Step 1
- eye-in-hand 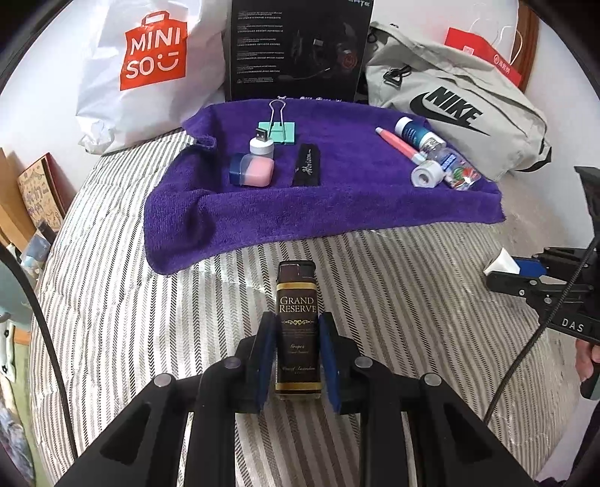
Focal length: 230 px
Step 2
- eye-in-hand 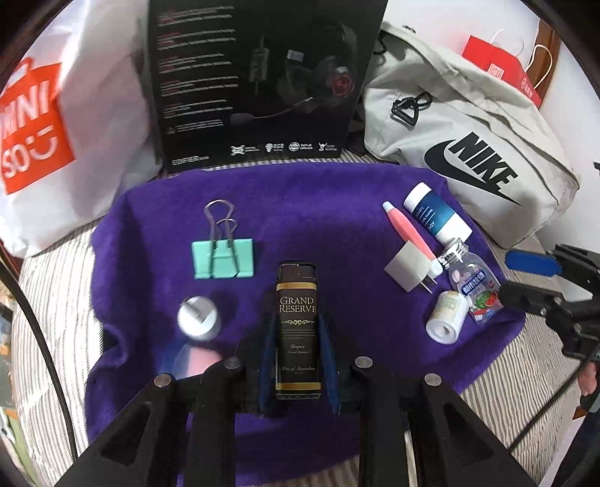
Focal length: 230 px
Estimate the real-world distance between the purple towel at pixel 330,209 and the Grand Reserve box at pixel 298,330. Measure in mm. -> 125
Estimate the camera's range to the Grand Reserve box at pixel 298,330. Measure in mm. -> 115
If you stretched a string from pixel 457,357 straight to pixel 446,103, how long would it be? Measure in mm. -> 278
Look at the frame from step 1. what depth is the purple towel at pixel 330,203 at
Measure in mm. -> 150
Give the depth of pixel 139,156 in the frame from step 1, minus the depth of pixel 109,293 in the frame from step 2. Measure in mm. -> 124
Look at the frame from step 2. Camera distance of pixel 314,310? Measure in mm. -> 121
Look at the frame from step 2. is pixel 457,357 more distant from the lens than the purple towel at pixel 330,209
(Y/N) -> N
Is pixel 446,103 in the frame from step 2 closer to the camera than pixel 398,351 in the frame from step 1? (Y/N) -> N
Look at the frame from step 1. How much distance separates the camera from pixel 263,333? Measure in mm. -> 101
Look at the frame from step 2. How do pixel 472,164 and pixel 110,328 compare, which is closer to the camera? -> pixel 110,328
